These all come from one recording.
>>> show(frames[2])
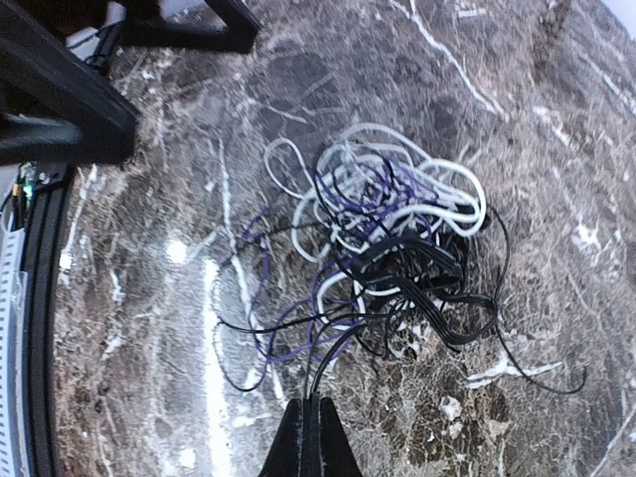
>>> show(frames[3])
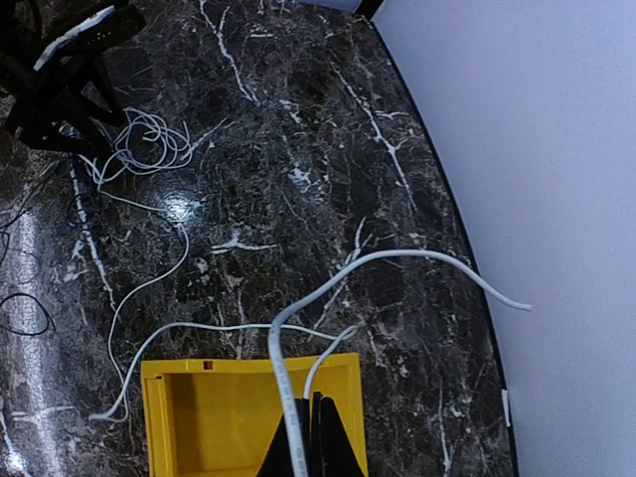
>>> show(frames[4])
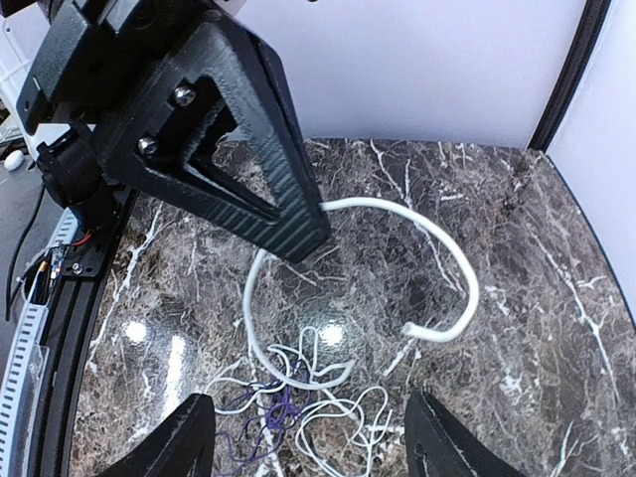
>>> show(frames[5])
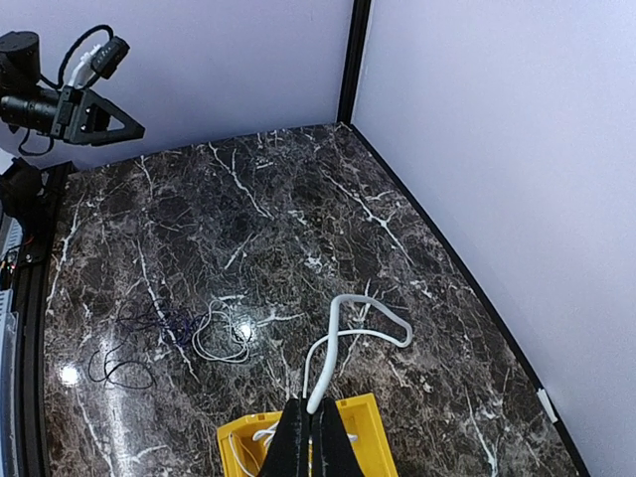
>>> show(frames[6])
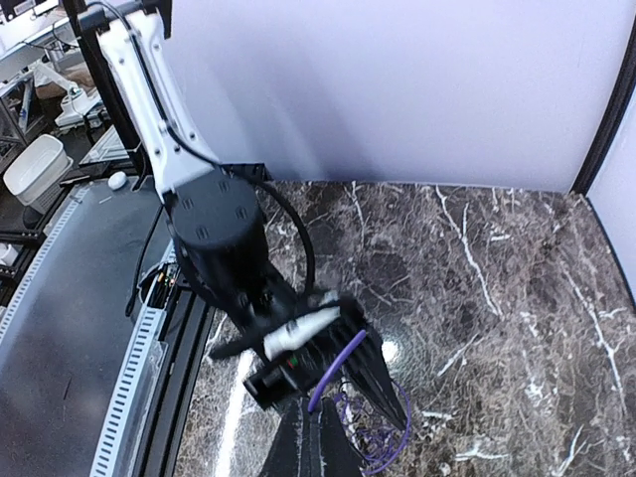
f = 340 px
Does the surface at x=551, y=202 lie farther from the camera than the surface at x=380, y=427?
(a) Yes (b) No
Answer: a
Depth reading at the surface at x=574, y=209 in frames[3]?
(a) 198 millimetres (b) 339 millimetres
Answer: b
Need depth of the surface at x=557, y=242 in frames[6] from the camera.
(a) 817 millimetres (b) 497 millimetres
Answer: b
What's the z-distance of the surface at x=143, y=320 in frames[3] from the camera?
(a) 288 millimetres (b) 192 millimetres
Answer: a
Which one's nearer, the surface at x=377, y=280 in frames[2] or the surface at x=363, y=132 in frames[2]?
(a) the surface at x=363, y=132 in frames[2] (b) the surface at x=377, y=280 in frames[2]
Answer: b
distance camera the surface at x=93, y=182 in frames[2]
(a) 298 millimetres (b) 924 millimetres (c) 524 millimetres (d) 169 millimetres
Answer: a
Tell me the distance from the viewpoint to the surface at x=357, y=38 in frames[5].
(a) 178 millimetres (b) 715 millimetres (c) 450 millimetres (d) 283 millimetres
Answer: b
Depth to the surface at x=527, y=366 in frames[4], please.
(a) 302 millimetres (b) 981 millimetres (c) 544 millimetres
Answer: a
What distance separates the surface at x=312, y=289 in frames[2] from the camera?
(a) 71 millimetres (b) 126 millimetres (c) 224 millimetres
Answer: c
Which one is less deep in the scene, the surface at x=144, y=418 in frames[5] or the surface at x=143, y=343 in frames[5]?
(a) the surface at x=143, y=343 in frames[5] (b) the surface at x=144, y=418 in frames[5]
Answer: b
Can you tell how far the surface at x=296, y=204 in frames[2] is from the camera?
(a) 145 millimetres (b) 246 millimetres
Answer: b
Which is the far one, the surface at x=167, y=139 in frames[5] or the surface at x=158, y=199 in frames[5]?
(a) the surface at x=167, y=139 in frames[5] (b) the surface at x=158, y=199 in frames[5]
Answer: a
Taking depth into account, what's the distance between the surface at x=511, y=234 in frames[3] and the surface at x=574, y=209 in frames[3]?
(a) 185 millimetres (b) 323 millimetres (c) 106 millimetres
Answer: c
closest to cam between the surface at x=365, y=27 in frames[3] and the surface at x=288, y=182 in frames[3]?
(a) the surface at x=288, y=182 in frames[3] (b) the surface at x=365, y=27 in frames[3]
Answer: a
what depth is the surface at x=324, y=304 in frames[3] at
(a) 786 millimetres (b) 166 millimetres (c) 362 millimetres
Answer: c
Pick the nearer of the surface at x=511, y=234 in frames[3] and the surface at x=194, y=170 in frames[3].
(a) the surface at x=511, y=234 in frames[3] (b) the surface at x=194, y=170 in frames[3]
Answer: b
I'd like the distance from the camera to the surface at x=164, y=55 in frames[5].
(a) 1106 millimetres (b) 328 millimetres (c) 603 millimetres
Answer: c
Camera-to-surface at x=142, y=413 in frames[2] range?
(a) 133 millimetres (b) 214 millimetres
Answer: b
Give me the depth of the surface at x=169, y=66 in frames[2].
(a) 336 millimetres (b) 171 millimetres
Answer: a
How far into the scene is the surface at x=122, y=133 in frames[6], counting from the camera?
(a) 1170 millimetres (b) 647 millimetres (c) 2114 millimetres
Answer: b
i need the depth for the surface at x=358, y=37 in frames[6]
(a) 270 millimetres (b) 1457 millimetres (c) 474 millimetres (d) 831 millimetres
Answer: c
